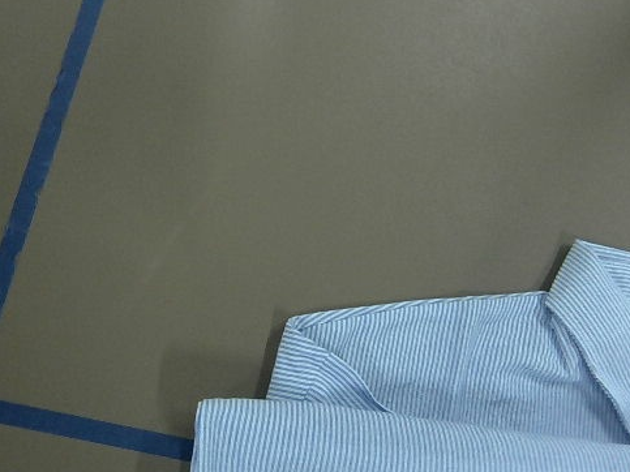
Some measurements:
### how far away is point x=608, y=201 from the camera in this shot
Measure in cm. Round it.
~36 cm

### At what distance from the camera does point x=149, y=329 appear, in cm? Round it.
~29 cm

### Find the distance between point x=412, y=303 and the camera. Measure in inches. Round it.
~13 in

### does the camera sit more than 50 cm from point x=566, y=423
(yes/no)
No

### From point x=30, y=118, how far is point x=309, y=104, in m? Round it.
~0.14 m

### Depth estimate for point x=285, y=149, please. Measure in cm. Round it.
~32 cm

